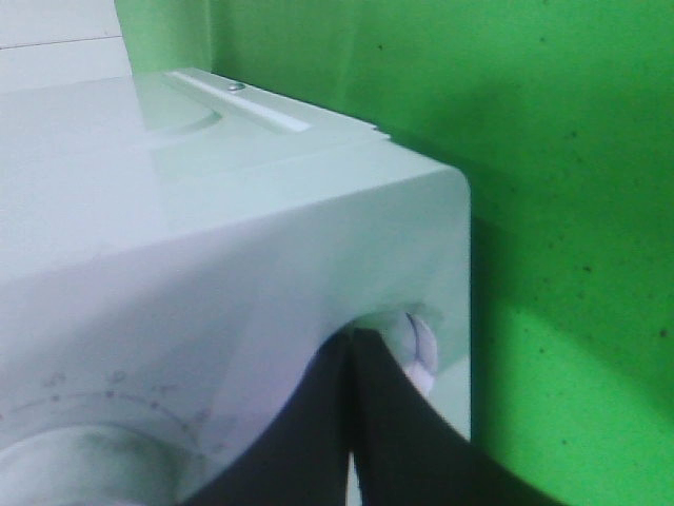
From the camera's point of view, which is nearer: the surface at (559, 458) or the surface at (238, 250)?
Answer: The surface at (238, 250)
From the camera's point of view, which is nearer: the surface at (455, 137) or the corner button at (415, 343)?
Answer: The corner button at (415, 343)
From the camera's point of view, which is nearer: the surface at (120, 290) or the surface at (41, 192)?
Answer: The surface at (120, 290)
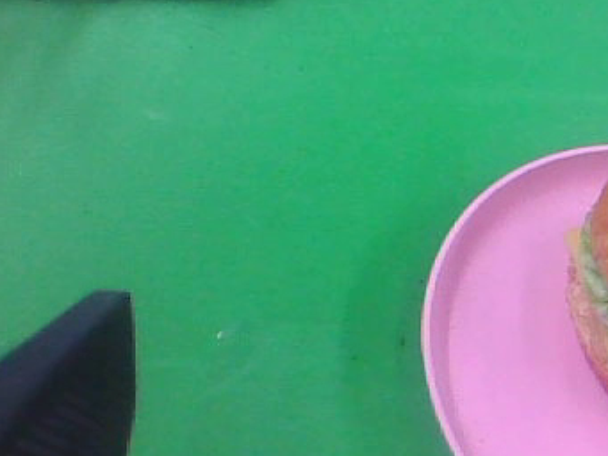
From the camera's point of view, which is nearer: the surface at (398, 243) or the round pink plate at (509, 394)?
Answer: The round pink plate at (509, 394)
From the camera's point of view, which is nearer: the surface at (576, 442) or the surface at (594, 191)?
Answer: The surface at (576, 442)
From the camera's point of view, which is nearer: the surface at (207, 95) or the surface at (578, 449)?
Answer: The surface at (578, 449)
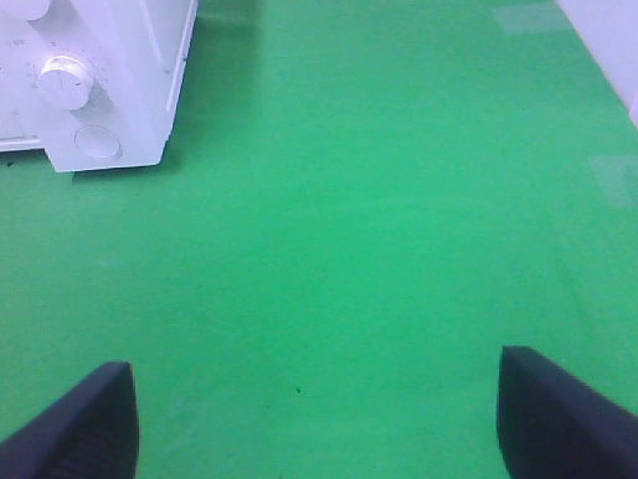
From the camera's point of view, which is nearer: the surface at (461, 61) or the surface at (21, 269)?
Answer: The surface at (21, 269)
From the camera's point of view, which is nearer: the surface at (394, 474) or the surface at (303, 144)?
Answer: The surface at (394, 474)
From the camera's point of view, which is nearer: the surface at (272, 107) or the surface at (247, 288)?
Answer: The surface at (247, 288)
